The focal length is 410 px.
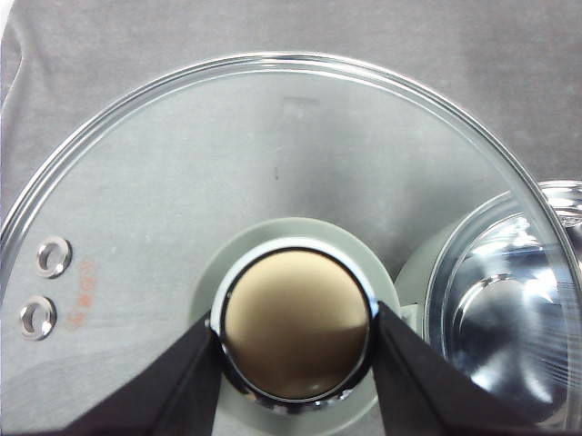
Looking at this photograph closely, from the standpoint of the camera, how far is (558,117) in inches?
19.54

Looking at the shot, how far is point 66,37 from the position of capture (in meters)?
0.541

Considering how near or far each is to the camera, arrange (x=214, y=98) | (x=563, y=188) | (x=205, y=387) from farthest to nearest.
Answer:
(x=214, y=98), (x=563, y=188), (x=205, y=387)

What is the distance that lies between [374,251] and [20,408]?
0.378 m

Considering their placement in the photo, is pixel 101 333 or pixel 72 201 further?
pixel 72 201

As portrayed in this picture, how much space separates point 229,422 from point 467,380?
74mm

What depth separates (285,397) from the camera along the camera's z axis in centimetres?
10.6

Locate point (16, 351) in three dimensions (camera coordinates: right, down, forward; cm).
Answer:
(-28.1, 13.2, 40.7)

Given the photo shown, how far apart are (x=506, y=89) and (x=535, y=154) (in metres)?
0.093

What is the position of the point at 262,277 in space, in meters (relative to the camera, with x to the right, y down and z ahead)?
(-0.011, 0.016, 0.111)

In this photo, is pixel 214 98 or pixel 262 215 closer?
pixel 262 215

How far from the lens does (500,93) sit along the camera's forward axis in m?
0.509

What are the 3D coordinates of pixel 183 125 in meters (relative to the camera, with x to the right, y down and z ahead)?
(-0.144, -0.110, 0.497)

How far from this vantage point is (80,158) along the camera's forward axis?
0.553 feet

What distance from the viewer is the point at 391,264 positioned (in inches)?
17.31

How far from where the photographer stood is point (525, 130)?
49.1cm

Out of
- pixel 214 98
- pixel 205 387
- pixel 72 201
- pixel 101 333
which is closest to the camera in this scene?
pixel 205 387

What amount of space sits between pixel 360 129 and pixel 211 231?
0.212 meters

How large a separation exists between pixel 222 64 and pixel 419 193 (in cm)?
33.6

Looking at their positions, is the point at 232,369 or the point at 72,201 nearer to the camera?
the point at 232,369

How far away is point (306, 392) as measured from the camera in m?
0.106

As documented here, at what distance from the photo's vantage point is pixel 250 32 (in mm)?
547

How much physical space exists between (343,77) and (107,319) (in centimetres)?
35.5
